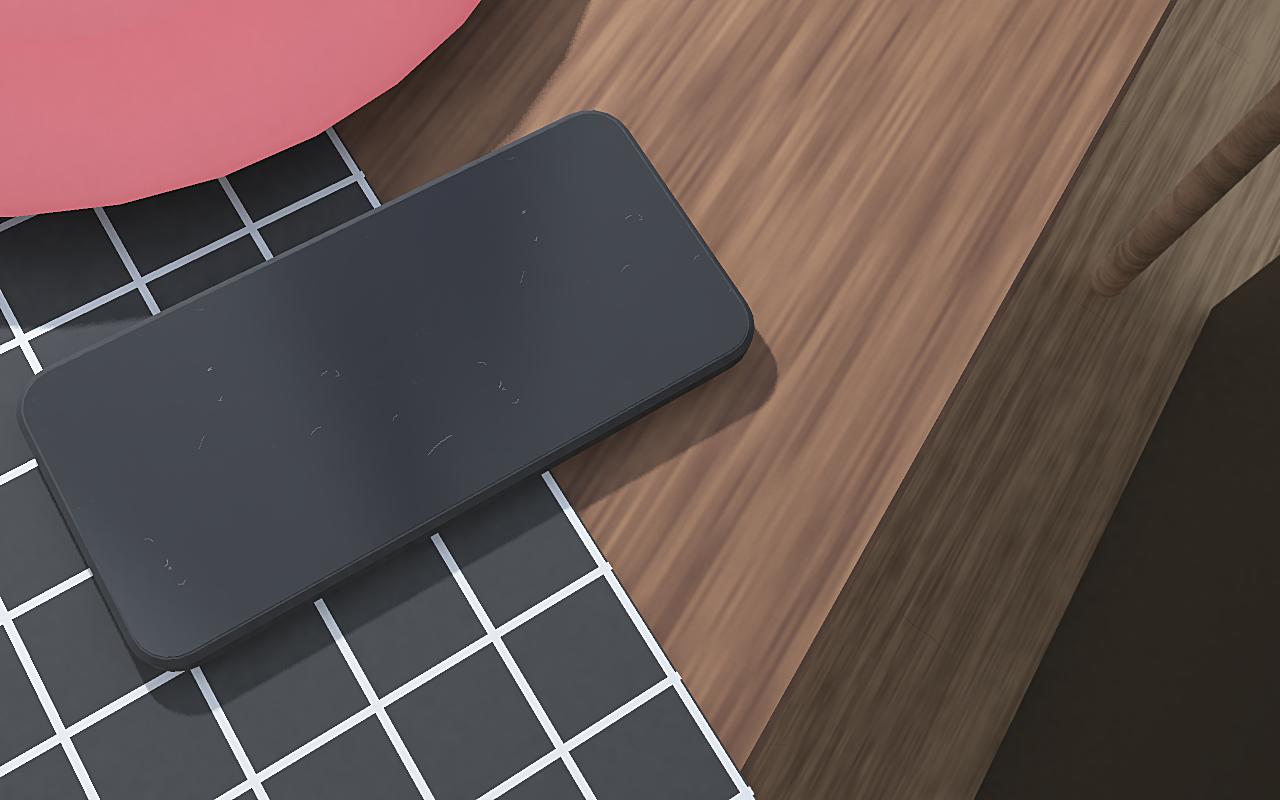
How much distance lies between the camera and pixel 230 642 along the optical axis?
0.841 feet

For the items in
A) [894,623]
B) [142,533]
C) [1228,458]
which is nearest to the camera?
[142,533]

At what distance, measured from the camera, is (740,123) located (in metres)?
0.317

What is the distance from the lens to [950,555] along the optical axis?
3.082 ft

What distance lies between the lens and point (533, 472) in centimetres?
27.4

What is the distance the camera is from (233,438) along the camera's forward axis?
269 millimetres

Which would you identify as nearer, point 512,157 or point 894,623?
point 512,157

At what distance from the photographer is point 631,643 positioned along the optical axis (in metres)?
0.270

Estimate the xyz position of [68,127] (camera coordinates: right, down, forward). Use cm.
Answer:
(-12.7, -6.0, 28.4)

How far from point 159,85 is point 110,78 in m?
0.012

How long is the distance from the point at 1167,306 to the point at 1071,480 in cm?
17.7

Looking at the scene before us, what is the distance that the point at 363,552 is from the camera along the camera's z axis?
263 mm

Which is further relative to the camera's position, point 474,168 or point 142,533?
point 474,168

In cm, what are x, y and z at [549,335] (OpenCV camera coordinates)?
(-2.0, -1.4, 28.3)

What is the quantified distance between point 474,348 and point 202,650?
83 millimetres

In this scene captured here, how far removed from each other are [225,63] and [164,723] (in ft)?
0.484

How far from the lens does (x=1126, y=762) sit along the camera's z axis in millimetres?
675
